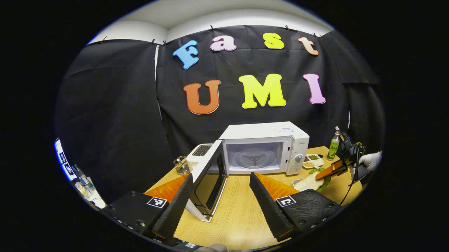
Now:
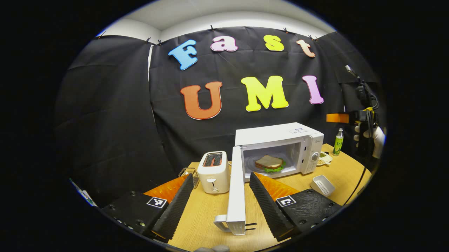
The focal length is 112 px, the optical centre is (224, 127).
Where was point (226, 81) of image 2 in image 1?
[224, 79]
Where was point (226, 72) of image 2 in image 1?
[225, 71]
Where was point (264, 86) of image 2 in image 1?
[261, 84]
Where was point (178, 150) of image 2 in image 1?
[180, 141]
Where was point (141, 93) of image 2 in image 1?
[149, 90]
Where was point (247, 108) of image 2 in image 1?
[243, 105]
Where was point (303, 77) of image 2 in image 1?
[304, 76]
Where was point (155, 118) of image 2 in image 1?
[161, 112]
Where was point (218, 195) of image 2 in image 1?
hidden
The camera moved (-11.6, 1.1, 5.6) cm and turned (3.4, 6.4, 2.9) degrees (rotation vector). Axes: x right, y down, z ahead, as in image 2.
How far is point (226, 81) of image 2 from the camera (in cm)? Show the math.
Match in image 1: (224, 79)
Lens distortion: too large to triangulate
Estimated depth ≈ 72.8 cm
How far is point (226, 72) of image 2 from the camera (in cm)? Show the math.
Match in image 1: (225, 71)
Lens distortion: too large to triangulate
Estimated depth ≈ 71.8 cm
